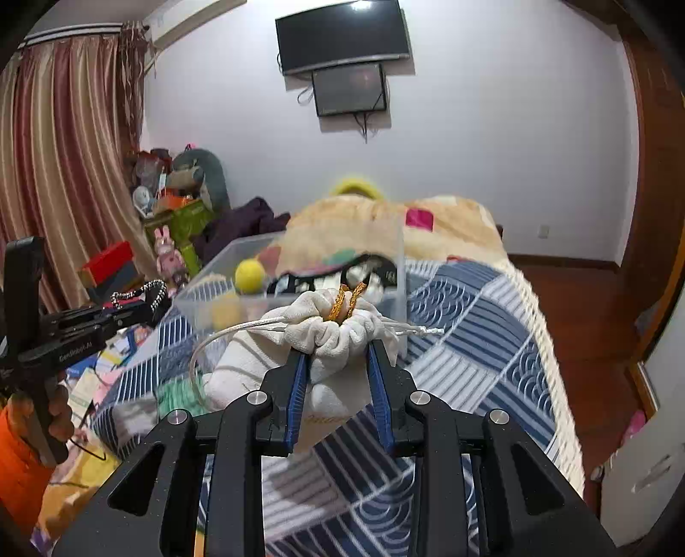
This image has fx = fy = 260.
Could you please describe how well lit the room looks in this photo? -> The room is fairly evenly lit, with a bright, pale wall at the back.
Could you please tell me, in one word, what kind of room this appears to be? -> Bedroom
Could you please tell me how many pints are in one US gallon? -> Eight pints
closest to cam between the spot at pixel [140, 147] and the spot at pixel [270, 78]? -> the spot at pixel [270, 78]
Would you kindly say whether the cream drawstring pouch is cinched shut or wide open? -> The pouch is cinched shut at its neck.
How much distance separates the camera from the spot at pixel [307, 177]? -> 1.567 meters
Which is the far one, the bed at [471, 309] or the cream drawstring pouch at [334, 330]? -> the bed
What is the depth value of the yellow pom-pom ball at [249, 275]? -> 0.362 meters
